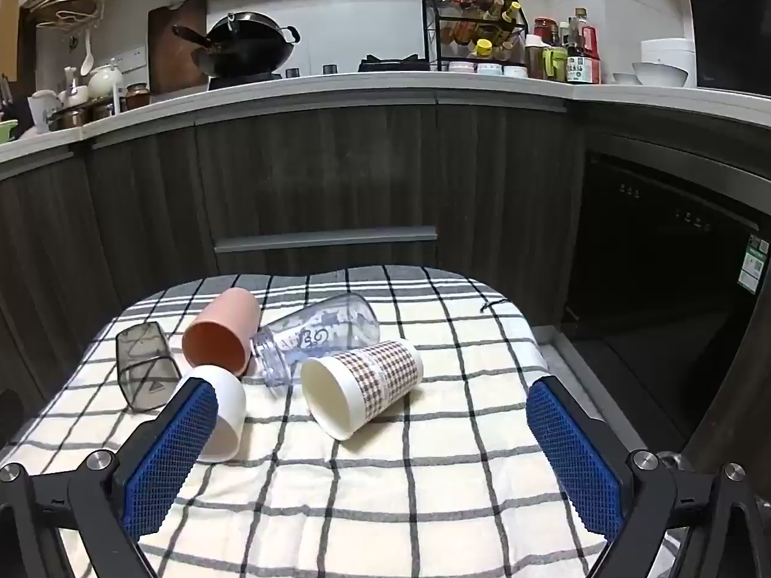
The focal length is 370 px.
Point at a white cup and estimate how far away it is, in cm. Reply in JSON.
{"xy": [350, 386], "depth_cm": 27.5}
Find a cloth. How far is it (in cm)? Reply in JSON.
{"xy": [434, 529], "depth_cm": 21.1}
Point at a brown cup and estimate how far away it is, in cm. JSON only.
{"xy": [219, 337], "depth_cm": 36.0}
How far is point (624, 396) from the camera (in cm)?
72.9
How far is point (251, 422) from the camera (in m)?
0.31
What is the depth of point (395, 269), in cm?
60.0
